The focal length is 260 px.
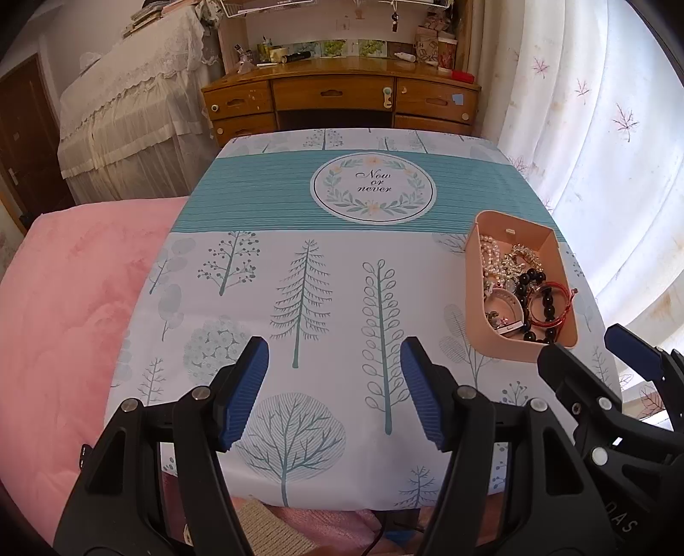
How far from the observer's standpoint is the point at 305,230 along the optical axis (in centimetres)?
35.1

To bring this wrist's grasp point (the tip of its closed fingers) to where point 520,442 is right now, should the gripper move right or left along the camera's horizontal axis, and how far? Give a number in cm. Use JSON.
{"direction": "right", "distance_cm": 5.7}

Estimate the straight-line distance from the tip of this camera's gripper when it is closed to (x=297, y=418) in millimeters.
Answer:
132

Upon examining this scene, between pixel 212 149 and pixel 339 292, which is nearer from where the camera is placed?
pixel 339 292

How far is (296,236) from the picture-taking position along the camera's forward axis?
345 mm

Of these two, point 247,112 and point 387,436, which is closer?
point 387,436

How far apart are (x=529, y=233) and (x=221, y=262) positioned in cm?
42.4

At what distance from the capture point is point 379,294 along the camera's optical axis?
0.934ft

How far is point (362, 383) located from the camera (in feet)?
0.745

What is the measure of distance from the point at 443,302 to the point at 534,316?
12.6 centimetres

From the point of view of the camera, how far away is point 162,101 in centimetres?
81.8

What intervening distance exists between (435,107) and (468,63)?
0.358 metres

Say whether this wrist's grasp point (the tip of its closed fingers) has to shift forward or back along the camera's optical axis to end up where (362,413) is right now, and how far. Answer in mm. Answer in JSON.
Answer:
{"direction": "forward", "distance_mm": 79}

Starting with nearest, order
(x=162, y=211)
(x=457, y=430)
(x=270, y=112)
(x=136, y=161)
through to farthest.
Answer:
(x=457, y=430) < (x=162, y=211) < (x=270, y=112) < (x=136, y=161)

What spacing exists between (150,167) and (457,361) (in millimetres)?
1564

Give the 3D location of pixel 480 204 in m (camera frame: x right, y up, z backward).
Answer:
(0.239, 0.105, -0.375)

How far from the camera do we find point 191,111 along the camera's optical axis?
968mm

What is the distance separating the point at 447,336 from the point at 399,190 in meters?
0.245

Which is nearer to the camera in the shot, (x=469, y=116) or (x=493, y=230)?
(x=493, y=230)

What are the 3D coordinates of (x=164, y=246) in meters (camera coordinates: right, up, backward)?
(-0.268, 0.034, -0.351)

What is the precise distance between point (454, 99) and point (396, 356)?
1.032 metres

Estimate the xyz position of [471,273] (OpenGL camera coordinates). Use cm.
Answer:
(15.5, -0.6, -27.1)

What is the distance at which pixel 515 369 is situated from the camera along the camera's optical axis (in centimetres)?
21.6

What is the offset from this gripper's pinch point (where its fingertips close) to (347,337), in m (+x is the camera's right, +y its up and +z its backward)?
(0.012, -0.034, -0.126)

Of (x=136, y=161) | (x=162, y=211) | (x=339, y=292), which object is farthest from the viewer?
(x=136, y=161)

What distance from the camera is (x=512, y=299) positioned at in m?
0.251

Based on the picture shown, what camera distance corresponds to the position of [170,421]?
0.200ft
